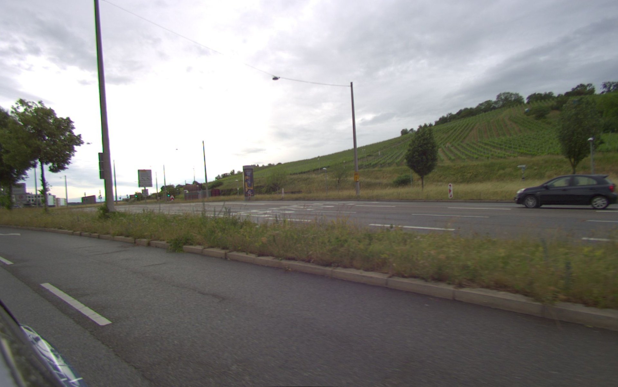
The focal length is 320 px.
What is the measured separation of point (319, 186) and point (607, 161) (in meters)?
43.2

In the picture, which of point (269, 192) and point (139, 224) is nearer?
point (139, 224)

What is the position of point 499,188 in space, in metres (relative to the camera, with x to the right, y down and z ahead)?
(18.40, -0.34, 30.26)

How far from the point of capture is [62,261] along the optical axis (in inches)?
311

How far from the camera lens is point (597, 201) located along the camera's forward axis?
13.4m

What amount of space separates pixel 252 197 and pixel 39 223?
28.7 m

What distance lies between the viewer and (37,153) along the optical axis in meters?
23.7

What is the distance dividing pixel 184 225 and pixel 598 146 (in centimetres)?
3159

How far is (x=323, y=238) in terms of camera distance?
7016mm

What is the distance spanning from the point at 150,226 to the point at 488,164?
5469cm

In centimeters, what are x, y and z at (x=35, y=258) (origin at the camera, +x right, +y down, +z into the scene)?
(-716, 170, 856)

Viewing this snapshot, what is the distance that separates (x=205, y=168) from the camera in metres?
62.7

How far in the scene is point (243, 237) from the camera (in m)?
7.71

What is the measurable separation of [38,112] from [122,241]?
64.4ft

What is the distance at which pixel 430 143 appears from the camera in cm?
3423

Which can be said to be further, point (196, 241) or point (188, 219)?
point (188, 219)

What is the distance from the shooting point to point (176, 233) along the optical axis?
10.2m

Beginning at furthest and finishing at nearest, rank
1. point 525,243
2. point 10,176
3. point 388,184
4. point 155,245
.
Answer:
point 388,184 > point 10,176 > point 155,245 > point 525,243

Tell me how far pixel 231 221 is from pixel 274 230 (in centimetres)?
297

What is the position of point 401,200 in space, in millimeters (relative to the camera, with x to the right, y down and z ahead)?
(7966, 603, 26372)

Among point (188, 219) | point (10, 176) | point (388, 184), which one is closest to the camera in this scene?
point (188, 219)

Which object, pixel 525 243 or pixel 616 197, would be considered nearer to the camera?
pixel 525 243

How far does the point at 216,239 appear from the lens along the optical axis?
851cm
